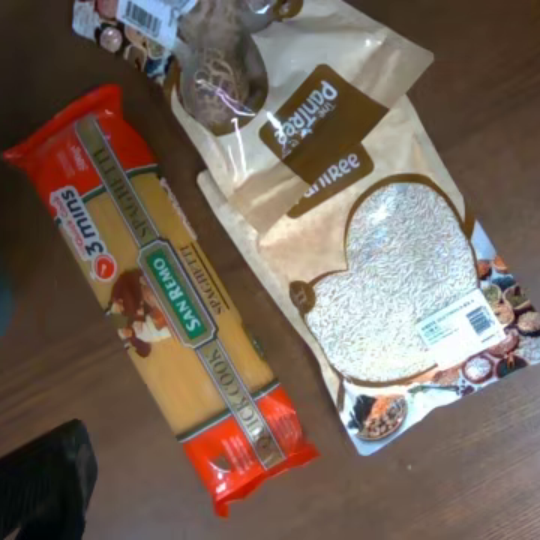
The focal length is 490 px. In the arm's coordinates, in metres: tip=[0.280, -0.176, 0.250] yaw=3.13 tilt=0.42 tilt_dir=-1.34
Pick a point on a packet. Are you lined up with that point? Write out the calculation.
Packet: at (87, 162)
Spot straight below the gripper: (373, 313)
Gap right in the image ≈ -0.202 m
Gap up in the image ≈ 0.104 m
Image right, in the arm's axes = (cos(yaw), sin(yaw)) = (cos(3.13), sin(3.13)) = (-1.000, 0.012)
Image up, in the arm's axes = (-sin(yaw), cos(yaw)) = (-0.012, -1.000)
Move = gap right × image right + gap up × image up = -0.202 × (-1.000, 0.012) + 0.104 × (-0.012, -1.000) = (0.201, -0.106) m
Target = tip + move = (0.280, -0.176) + (0.201, -0.106) = (0.481, -0.282) m
Length of the move = √(0.201² + (-0.106)²) = 0.227 m
Lined up (within 0.02 m)? 0.227 ≥ 0.02, so no
